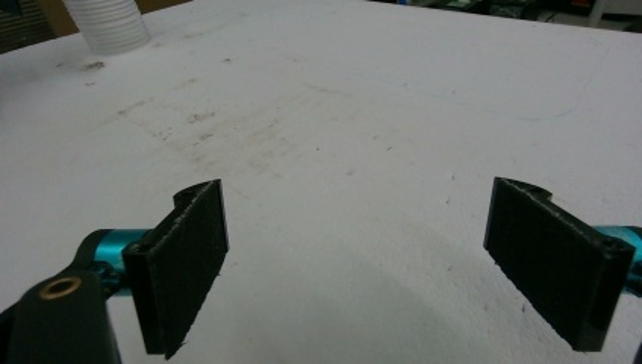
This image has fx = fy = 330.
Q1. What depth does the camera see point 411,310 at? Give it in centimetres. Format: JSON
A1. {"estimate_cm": 12.7}

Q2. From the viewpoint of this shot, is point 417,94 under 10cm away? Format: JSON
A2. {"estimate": false}

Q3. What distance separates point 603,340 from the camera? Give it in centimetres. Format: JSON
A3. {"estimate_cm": 6.7}

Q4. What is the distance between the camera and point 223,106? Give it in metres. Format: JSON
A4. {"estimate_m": 0.263}

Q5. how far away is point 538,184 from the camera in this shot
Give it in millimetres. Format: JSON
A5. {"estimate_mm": 169}

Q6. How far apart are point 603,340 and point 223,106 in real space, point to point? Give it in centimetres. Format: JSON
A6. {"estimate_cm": 25.6}

